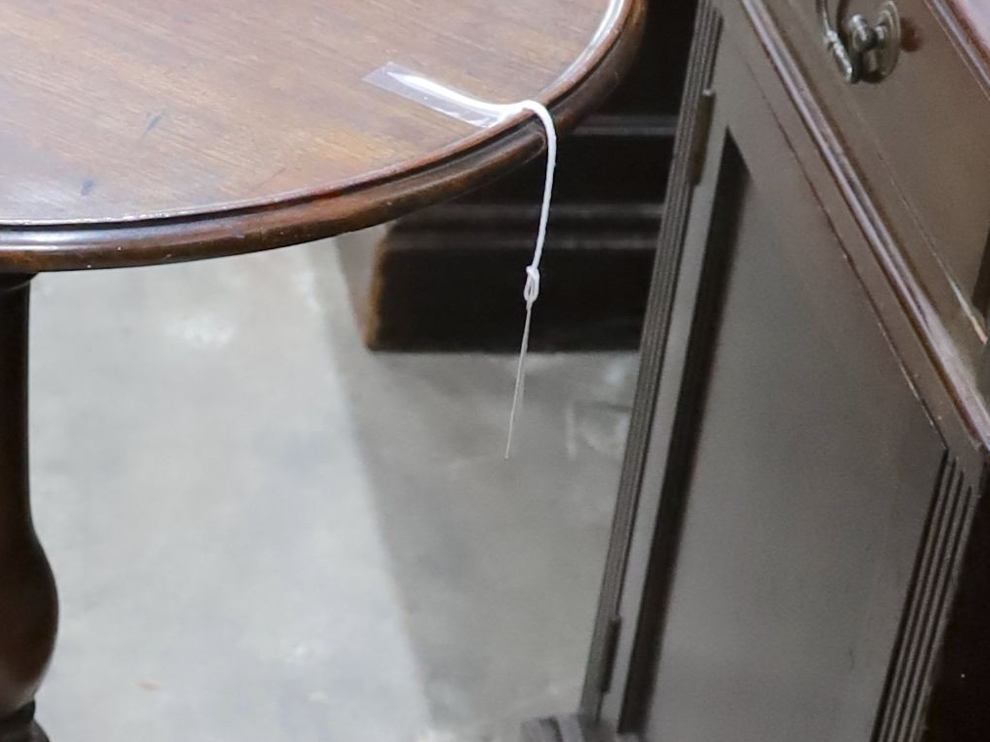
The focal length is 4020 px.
ok so the point at (217, 183) and the wooden panel at (773, 600), which one is further away from the camera in this shot
a: the point at (217, 183)
b: the wooden panel at (773, 600)
=> b
closer one? the point at (345, 551) / the white string tie
a: the white string tie
b: the point at (345, 551)
=> a
What's the distance to the point at (221, 5) from the camera position?
a: 0.55 metres
b: 0.94 metres
c: 1.58 metres
=> c
From this vantage point, how far off is the point at (942, 125)?
a: 3.21 metres
b: 1.51 metres
c: 1.04 metres
d: 2.20 metres
=> b
